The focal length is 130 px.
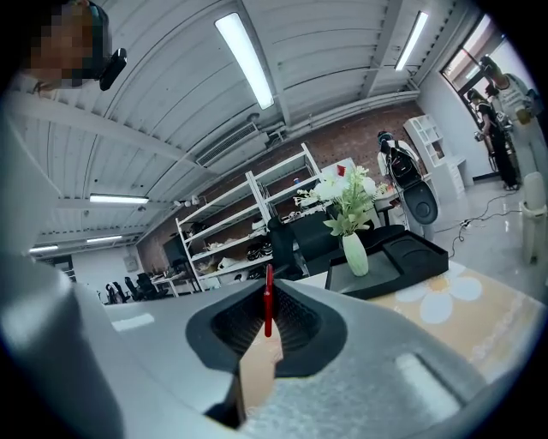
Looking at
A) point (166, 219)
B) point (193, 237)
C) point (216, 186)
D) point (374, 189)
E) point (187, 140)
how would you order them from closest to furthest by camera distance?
point (374, 189), point (187, 140), point (193, 237), point (216, 186), point (166, 219)

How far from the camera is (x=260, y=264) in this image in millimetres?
2274

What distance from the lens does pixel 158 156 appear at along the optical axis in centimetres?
173.6

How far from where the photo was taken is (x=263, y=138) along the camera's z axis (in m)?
2.154

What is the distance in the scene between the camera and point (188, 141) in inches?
71.56

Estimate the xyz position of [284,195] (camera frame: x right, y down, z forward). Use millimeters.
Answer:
(234, -325, 2101)

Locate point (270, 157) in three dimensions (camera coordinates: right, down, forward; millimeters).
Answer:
(-7, -1243, 2616)

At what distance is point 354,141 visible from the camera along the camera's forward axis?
2139mm

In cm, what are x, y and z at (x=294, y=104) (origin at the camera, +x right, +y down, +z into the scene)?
(42.9, -201.9, 189.3)

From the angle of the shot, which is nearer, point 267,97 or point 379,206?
point 267,97

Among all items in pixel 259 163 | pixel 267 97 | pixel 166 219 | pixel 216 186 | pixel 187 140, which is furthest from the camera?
pixel 166 219

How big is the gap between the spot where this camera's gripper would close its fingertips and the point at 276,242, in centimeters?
151.8

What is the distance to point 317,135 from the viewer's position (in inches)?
92.31

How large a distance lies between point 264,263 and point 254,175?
1.820 metres

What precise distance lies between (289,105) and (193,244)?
3.766 metres

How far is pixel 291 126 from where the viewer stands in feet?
7.297

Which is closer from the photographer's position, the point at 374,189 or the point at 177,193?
the point at 374,189

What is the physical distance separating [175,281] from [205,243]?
200.5 cm

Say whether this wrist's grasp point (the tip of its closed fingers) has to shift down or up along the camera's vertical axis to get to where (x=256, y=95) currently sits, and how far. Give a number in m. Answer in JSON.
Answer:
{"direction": "up", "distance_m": 1.464}

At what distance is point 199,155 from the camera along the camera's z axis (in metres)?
2.241

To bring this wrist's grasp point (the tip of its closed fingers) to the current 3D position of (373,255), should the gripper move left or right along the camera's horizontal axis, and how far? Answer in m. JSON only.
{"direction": "right", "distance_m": 0.356}

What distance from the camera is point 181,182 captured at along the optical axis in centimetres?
279.5

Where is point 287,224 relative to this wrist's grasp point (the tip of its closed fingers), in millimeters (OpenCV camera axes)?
(194, 43, 1319)

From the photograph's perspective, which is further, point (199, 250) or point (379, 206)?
point (199, 250)

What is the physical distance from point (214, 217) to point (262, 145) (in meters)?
1.960

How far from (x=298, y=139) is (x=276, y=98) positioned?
1.035m

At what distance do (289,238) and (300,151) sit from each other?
193.8 centimetres
